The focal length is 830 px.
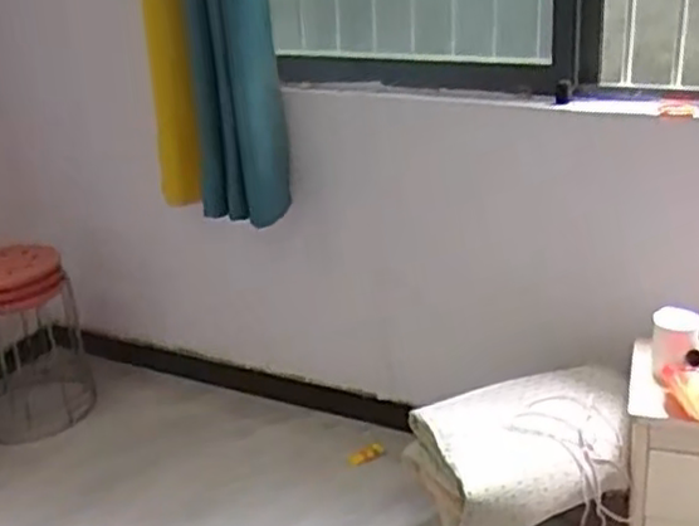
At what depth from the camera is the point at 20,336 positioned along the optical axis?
8.210ft

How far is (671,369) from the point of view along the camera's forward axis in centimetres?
156.2

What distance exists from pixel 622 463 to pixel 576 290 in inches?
25.75

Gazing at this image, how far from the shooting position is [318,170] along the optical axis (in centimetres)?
221.9

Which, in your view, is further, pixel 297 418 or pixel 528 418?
pixel 297 418

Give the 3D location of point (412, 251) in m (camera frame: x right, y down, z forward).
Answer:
(0.179, -0.034, 2.322)

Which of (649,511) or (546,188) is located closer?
(649,511)

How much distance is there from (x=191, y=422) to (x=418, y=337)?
70.4 cm

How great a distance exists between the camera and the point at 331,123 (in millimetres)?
2079

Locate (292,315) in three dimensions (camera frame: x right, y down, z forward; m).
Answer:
(-0.175, 0.160, 2.593)

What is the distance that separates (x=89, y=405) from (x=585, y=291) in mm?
1438

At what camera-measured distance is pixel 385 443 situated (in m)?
2.20

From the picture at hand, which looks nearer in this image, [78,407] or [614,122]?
[614,122]

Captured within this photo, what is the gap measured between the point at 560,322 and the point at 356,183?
0.69m

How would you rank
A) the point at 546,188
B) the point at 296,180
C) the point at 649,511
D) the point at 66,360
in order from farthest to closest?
the point at 66,360, the point at 296,180, the point at 546,188, the point at 649,511

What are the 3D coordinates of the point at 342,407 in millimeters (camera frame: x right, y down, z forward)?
(-18, 399, 2335)

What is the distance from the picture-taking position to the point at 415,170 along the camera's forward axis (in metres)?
2.10

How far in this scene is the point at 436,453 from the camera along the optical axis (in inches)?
66.61

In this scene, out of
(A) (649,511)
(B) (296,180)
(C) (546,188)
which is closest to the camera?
(A) (649,511)

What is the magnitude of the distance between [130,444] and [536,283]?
1.19 m

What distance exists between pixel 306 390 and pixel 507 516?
94.7 cm

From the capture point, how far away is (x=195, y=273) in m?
2.56

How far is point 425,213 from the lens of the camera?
2.21 metres
